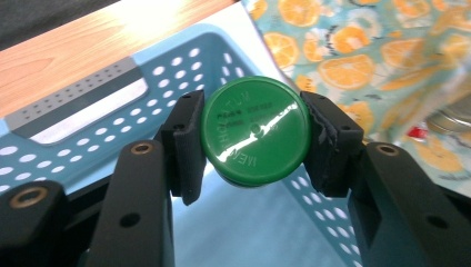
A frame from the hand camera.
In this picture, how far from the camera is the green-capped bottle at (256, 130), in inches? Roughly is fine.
Approximately 3 in
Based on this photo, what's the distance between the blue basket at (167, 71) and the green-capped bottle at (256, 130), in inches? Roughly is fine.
Approximately 5 in
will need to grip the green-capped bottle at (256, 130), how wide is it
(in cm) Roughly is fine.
Approximately 4 cm
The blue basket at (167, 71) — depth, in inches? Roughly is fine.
Approximately 7 in
